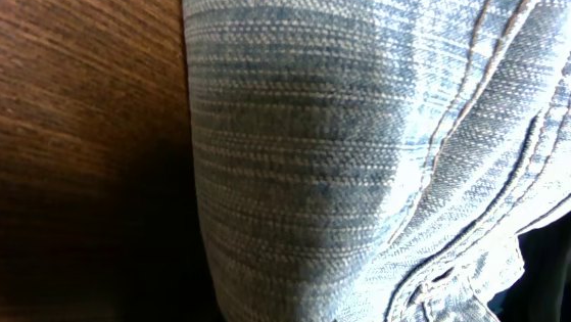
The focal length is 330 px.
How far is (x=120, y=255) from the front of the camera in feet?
0.242

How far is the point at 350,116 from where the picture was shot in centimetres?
6.3

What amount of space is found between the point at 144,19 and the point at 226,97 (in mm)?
23

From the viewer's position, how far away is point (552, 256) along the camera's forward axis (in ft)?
1.300

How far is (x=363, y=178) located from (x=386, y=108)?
1.5 cm

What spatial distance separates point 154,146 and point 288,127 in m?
0.032

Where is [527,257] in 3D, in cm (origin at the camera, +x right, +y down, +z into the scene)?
(30.5, 12.1, 41.8)

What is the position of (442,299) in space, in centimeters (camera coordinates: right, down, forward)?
(6.7, 5.9, 14.0)

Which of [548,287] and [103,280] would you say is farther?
[548,287]

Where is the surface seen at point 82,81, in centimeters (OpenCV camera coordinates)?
(-3.8, -1.5, 6.1)

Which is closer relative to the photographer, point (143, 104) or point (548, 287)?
point (143, 104)

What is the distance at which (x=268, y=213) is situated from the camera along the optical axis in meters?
0.063

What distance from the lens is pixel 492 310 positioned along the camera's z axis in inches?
15.90

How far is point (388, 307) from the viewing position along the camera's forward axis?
12.1cm

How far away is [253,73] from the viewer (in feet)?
0.200

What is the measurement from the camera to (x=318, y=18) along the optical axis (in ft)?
0.198

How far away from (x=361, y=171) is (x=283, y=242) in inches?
0.81

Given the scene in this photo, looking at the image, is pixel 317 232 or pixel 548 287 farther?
pixel 548 287

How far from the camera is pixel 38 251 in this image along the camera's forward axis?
0.203ft
